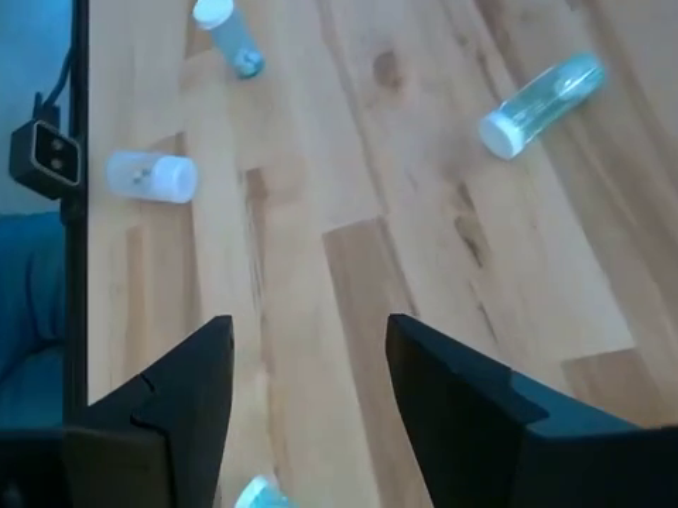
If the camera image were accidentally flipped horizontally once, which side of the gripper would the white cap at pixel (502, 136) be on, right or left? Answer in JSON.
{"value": "left"}
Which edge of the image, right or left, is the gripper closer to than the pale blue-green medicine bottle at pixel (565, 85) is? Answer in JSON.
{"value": "left"}
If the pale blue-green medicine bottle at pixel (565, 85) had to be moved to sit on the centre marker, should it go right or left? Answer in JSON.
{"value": "left"}
